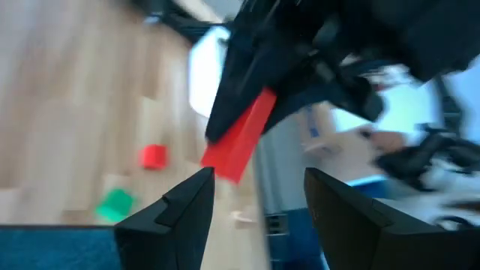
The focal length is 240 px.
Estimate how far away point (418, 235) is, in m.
0.049
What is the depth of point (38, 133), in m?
0.285
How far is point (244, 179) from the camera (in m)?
0.569
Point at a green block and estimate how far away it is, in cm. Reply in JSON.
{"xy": [114, 209], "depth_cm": 29.5}
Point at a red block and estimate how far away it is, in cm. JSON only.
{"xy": [154, 157], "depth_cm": 36.5}
